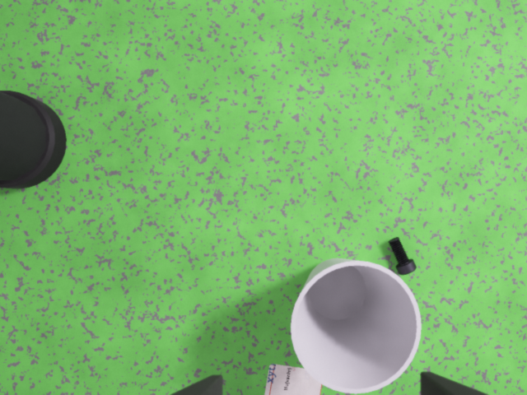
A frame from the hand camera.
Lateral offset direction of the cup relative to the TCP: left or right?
Right, no doubt.

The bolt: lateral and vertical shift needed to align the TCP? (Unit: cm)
Adjust 8.5cm to the right and 1.8cm up.

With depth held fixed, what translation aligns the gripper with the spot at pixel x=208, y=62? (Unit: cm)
Shift 10.5cm to the left and 21.1cm up.

